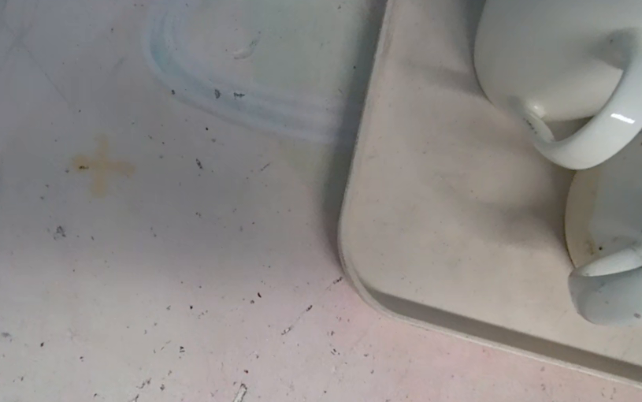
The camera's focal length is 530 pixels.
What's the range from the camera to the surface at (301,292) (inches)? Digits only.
9.0
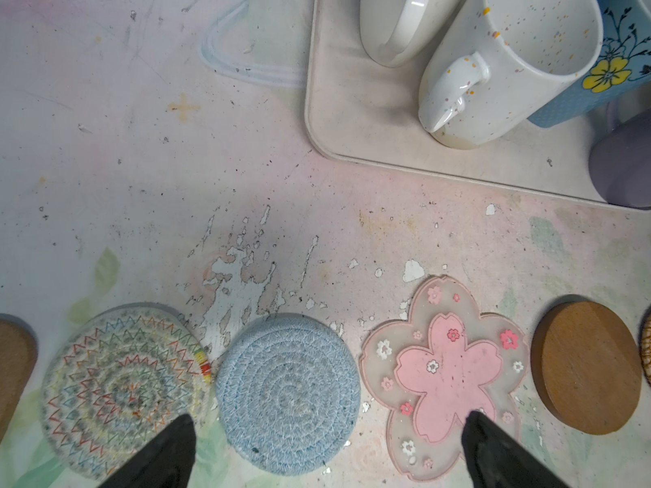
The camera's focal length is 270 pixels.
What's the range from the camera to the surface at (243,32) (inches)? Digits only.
10.1
